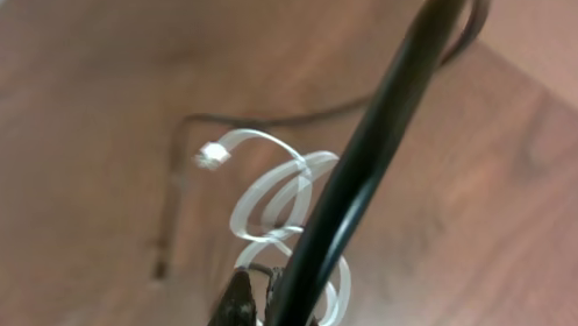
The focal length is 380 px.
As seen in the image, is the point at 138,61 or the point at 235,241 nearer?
the point at 235,241

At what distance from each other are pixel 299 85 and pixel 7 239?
33.7cm

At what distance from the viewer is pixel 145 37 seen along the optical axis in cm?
40.2

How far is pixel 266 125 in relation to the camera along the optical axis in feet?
1.289

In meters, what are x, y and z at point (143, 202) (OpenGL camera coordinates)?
(-0.147, -0.039, -0.368)

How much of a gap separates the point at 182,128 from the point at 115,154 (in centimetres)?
7.3

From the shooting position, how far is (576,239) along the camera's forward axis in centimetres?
39.4

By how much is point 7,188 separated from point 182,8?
26.5 centimetres

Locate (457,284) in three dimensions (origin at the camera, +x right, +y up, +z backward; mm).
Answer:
(161, -117, -376)

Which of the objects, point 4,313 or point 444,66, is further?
point 444,66

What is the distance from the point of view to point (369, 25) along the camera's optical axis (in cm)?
42.3

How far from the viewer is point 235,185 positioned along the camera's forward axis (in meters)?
0.378

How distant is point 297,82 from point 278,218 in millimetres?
144

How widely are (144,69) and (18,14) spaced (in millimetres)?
162

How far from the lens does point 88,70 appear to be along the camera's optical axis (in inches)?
15.36

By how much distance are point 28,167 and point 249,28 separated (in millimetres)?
276

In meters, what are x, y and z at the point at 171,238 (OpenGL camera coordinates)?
(-0.117, -0.074, -0.364)

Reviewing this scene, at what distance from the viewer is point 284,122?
395 mm

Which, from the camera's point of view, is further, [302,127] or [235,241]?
[302,127]

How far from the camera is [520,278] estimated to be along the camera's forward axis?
0.382 metres

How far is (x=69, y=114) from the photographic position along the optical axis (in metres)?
0.379
